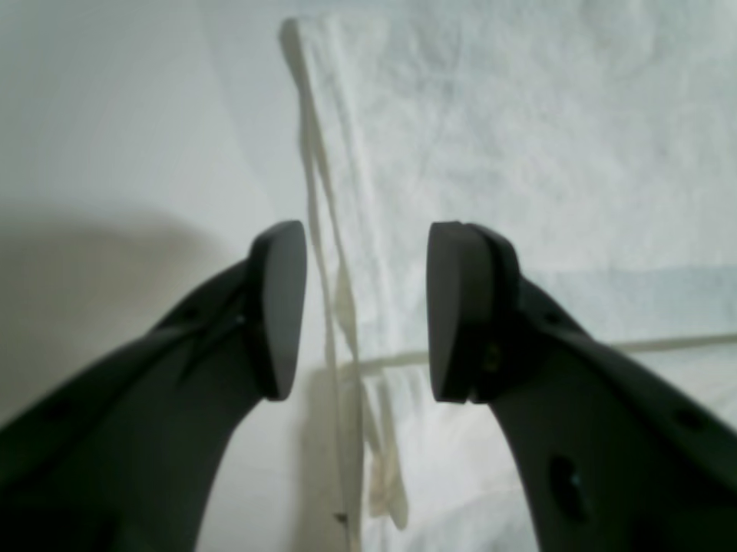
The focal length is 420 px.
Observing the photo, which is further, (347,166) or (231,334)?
(347,166)

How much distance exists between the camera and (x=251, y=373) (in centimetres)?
9.6

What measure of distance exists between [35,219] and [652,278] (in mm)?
288

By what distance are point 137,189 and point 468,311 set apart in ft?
0.565

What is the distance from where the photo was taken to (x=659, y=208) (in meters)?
0.190

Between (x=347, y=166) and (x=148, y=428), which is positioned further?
(x=347, y=166)

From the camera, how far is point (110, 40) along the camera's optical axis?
0.625 ft

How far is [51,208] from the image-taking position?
194mm

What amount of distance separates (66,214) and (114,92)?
2.37 inches

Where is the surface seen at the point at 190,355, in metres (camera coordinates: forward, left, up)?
(0.075, 0.032, -0.014)

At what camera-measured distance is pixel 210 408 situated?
0.269 feet

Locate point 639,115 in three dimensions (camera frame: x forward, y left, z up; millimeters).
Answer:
(189, -124, 74)

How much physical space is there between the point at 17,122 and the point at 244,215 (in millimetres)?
114

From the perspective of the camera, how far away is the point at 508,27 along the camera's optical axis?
186 mm

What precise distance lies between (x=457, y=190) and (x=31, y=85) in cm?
20.1

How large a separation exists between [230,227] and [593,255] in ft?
0.548

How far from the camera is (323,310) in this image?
0.633 ft

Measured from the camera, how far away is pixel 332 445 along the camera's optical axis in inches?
7.70

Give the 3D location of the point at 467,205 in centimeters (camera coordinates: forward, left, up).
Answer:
(19.0, -4.5, 3.2)

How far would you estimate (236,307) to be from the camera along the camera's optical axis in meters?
0.088

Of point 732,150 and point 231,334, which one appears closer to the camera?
point 231,334
